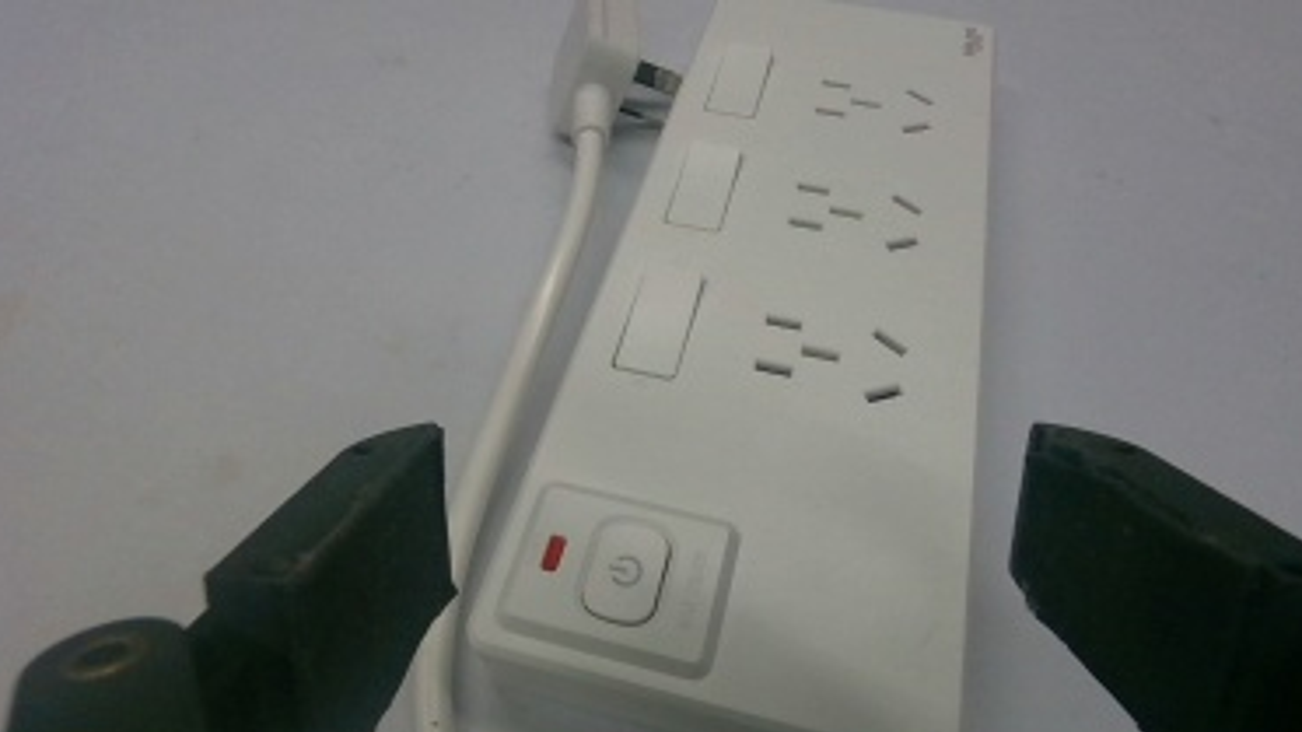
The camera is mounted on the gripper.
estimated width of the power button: 1.3cm
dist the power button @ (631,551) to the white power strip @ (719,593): 1.7cm
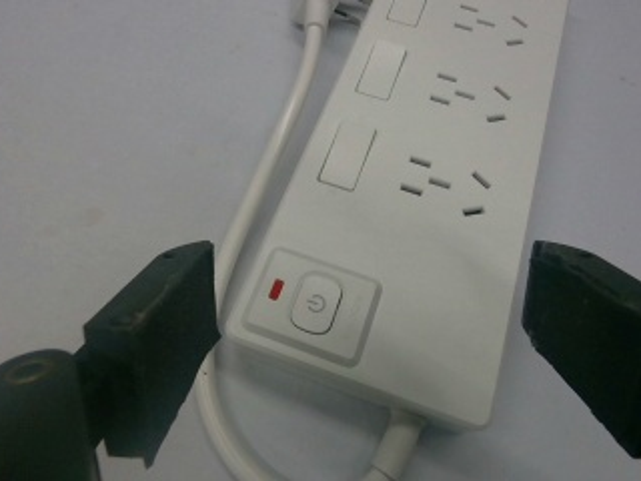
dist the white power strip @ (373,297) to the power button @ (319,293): 1.7cm
